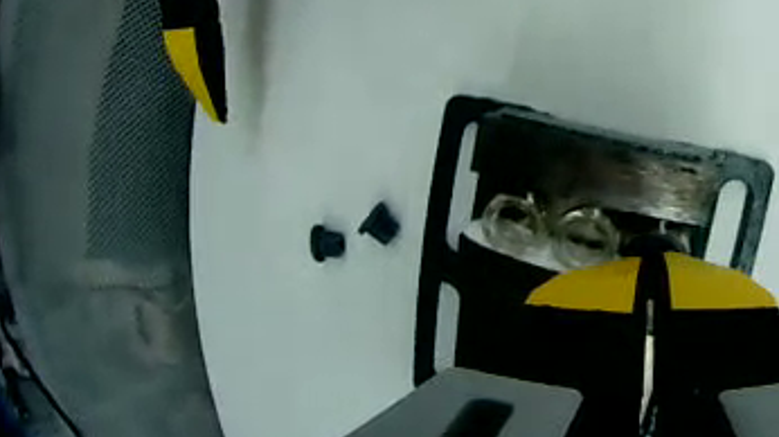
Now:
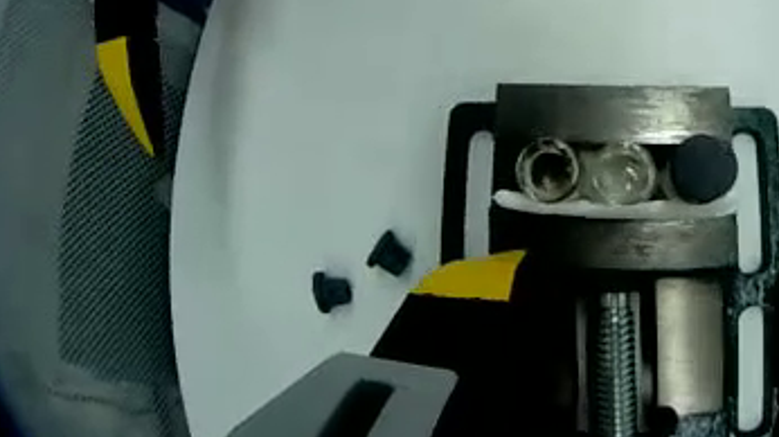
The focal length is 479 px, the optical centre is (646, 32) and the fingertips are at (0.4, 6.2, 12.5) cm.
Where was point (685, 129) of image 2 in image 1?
[660, 204]
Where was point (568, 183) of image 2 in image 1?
[532, 233]
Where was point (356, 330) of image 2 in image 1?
[347, 284]
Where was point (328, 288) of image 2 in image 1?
[324, 241]
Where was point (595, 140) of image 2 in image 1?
[570, 197]
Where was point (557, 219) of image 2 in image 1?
[513, 261]
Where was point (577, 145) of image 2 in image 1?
[549, 202]
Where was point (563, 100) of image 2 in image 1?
[550, 152]
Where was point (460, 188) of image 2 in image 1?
[449, 173]
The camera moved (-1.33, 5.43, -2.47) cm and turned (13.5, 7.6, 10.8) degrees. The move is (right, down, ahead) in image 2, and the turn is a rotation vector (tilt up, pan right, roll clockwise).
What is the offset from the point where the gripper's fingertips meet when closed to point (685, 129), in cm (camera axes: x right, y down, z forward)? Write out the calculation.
In image 1: (660, 204)
Lens distortion: small
With the camera's turn undone = (660, 204) rotated by (-13.5, -7.6, -10.8) degrees = (642, 345)
Parallax in y = 345 - 129 = 216 px
Pixels from centre = 345 - 32 = 313 px
Depth = (focal length * move down - pixels from centre * move ahead) / parallax = (479 * 5.43 - 313 * (-2.47)) / 216 = (2600.97 - (-773.11)) / 216 = 3374.08 / 216 = 15.6 cm
Right of the camera = (x - centre x) * depth / focal length = (685 - 646) * 15.6 / 479 = 1.3 cm
Down from the camera = (y - centre y) * depth / focal length = (129 - 32) * 15.6 / 479 = 3.2 cm
From the fingertips = (right, down, depth) - fingertips = (1.3, 3.2, 15.6) - (0.4, 6.2, 12.5) = (0.9, -3.0, 3.1) cm
Would closing now pinch that exact spot? no
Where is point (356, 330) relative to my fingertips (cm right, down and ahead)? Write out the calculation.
In image 1: (347, 284)
Lens distortion: too large to triangulate
Depth by eye ≈ 14.7 cm
Right of the camera ≈ -12.3 cm
Down from the camera ≈ 12.6 cm
From the fingertips = (right, down, depth) - fingertips = (-12.3, 12.6, 14.7) - (0.4, 6.2, 12.5) = (-12.7, 6.4, 2.2) cm
Would closing now pinch that exact spot? no
